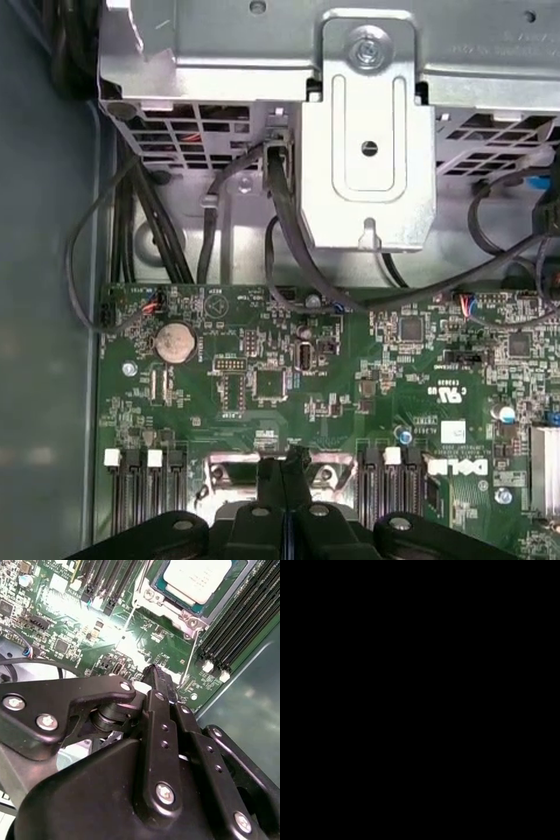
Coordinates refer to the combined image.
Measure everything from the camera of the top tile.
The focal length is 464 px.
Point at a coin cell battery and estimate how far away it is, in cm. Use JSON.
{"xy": [175, 341], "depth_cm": 23.5}
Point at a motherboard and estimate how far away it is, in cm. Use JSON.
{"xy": [372, 373], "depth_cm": 24.3}
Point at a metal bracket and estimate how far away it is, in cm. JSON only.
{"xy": [367, 129], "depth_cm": 16.5}
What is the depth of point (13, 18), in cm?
15.4
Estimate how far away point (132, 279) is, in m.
0.256
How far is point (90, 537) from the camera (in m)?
0.231
